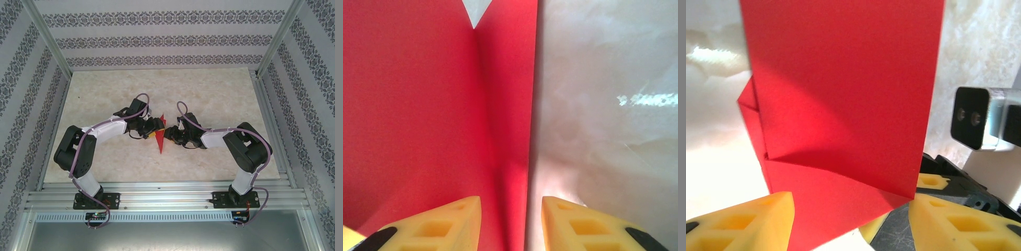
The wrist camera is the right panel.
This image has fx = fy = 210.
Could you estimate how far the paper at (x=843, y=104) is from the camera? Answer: about 9.9 centimetres
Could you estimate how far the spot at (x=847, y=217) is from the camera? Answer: about 10.4 centimetres
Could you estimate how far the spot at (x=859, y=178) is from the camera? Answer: about 10.2 centimetres
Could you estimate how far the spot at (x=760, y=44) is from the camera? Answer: about 10.3 centimetres
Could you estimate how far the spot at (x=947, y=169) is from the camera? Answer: about 14.3 centimetres
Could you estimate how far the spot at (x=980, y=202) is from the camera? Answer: about 10.6 centimetres
